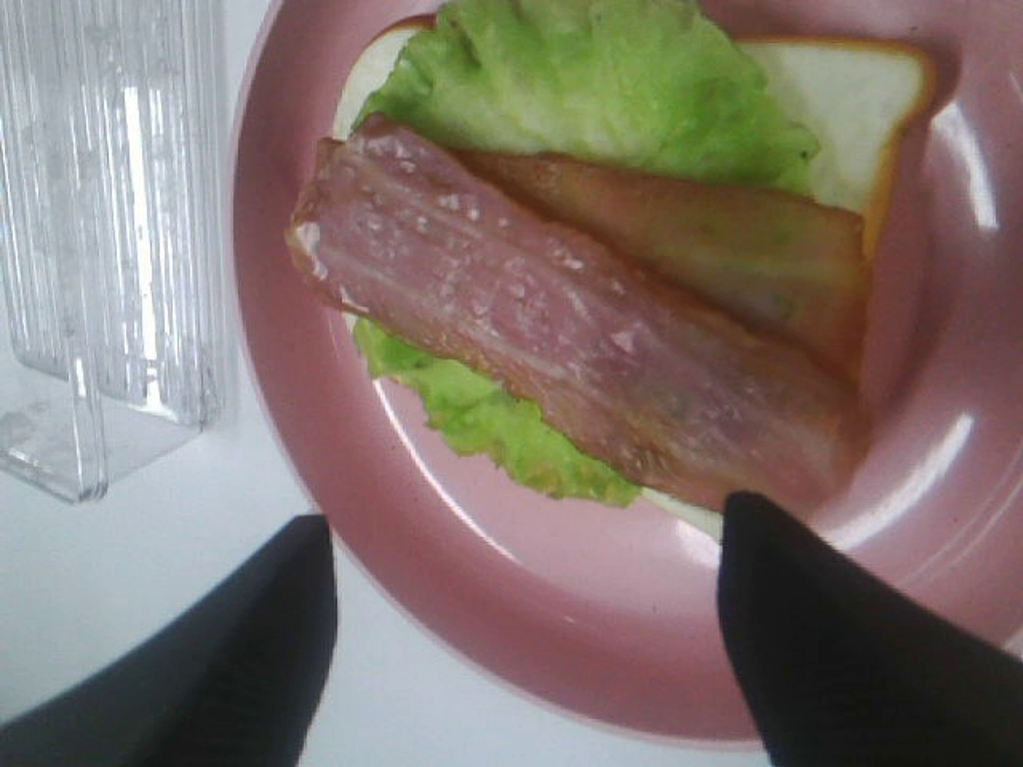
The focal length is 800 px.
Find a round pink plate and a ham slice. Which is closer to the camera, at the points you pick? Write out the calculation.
Round pink plate: at (581, 600), depth: about 21.6 cm
Ham slice: at (705, 408), depth: about 15.7 cm
Comparison: 15.7 < 21.6
Closer: ham slice
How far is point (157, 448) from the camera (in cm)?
28.6
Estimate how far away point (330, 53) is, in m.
0.20
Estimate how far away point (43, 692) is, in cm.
41.7
